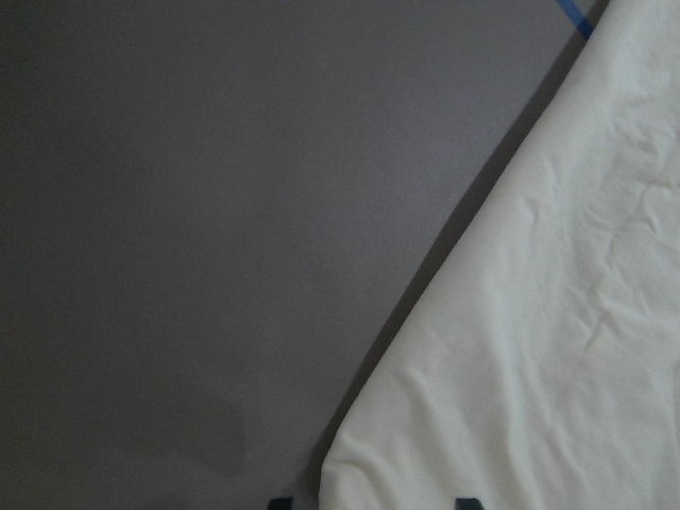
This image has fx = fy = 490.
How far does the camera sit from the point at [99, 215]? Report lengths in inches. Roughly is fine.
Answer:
6 in
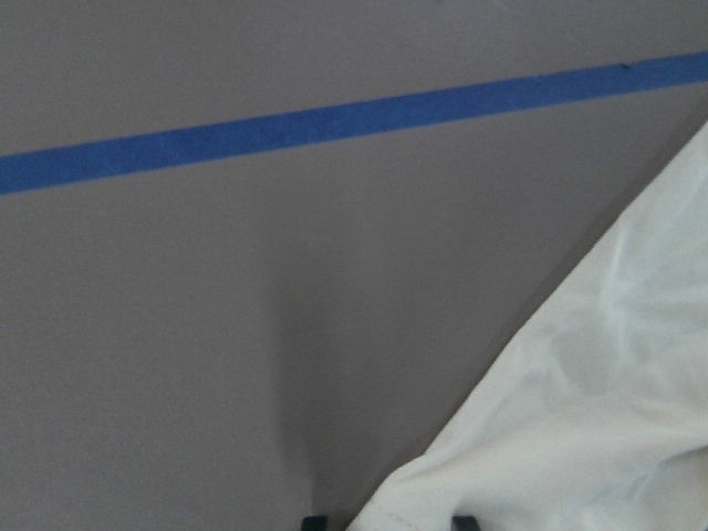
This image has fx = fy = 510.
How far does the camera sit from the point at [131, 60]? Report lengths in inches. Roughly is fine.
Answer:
6 in
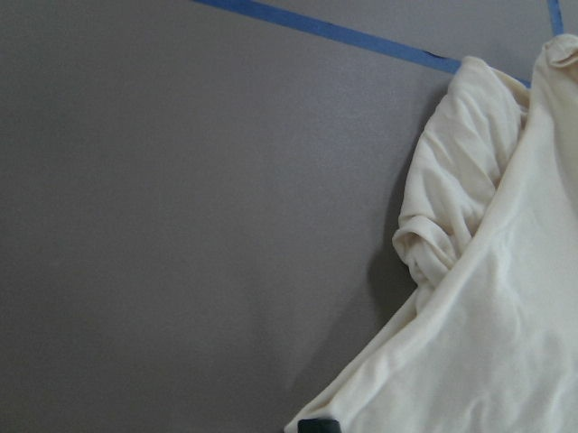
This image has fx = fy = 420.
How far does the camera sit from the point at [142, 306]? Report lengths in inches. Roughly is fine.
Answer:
6 in
